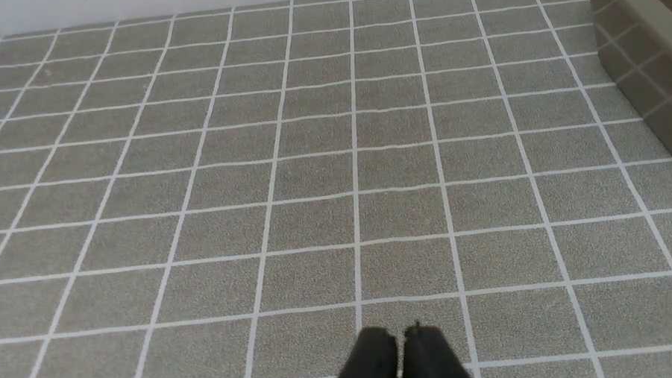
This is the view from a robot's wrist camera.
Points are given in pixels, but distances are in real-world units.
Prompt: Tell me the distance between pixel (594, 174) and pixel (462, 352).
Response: 13.6cm

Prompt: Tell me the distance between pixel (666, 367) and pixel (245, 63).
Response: 34.7cm

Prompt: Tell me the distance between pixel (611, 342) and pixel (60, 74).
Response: 42.7cm

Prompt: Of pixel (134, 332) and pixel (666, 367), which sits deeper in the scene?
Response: Pixel (134, 332)

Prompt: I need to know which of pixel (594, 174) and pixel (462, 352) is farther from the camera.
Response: Pixel (594, 174)

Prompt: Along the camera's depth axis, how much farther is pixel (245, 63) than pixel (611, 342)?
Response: 22.5cm

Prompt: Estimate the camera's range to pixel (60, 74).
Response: 51.7cm

